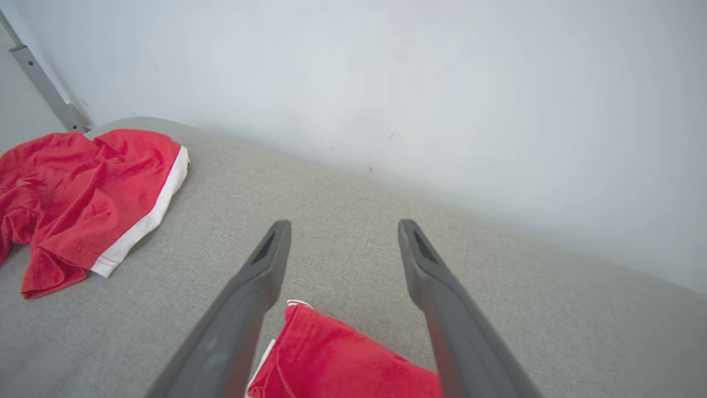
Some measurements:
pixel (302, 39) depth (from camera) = 43.8 cm
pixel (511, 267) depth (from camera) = 31.2 cm
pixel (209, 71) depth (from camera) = 55.7 cm
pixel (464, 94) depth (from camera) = 39.8 cm
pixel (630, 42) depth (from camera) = 28.9 cm
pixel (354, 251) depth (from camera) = 30.4 cm
